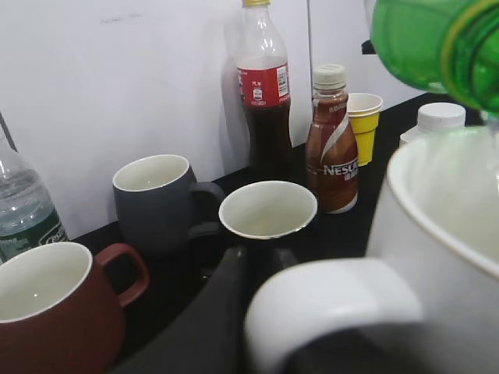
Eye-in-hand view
Prompt: the bottle near x=331, y=153, width
A: 9 centimetres
B: 5 centimetres
Response: B

Prompt: camera to the bottle near x=331, y=153 distance pls
A: 22 centimetres
B: 39 centimetres
Response: B

Prompt: Estimate the actual length of the bottle near x=331, y=153.
A: 15 centimetres
B: 22 centimetres
C: 11 centimetres
Response: A

